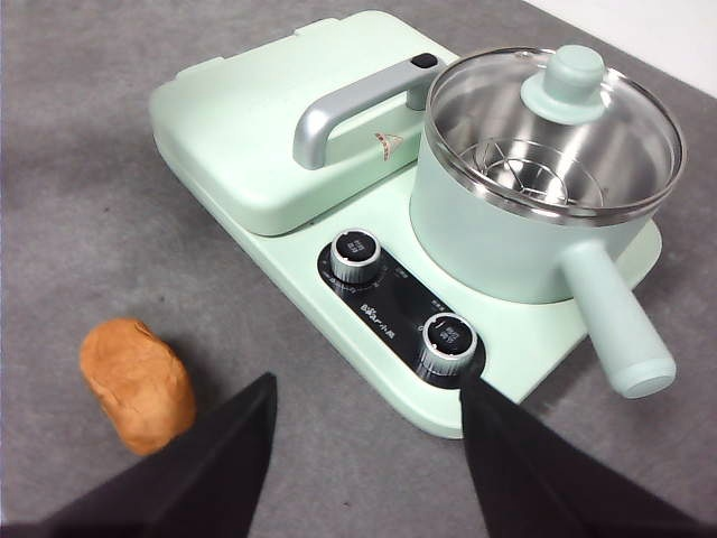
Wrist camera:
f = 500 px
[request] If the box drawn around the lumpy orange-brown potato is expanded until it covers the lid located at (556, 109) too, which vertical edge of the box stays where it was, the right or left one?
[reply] Left
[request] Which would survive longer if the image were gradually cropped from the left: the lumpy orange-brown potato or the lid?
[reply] The lid
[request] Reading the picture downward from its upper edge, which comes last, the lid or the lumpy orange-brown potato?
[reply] The lumpy orange-brown potato
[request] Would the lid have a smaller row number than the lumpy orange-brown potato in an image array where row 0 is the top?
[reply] Yes
